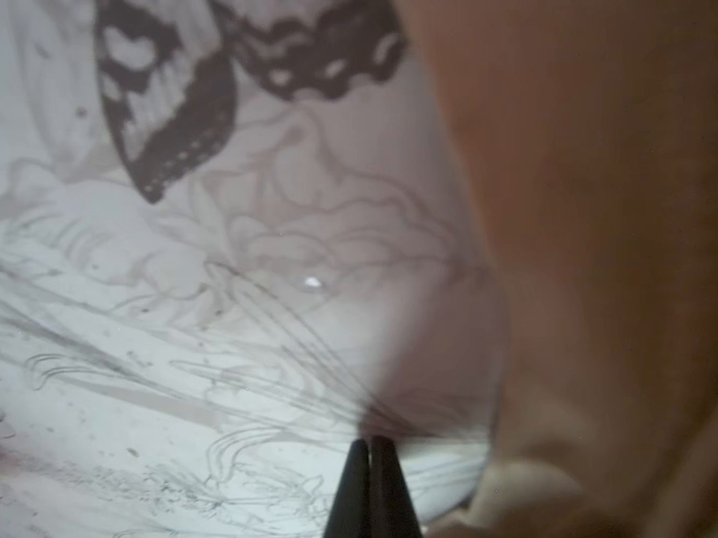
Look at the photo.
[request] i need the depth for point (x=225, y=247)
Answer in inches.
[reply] 2.7
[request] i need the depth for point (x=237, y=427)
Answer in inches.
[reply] 4.4
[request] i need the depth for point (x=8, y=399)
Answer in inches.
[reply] 5.8
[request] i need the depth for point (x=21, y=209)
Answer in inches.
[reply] 3.1
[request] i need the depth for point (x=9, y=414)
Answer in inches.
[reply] 6.2
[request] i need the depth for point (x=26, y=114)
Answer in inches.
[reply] 2.5
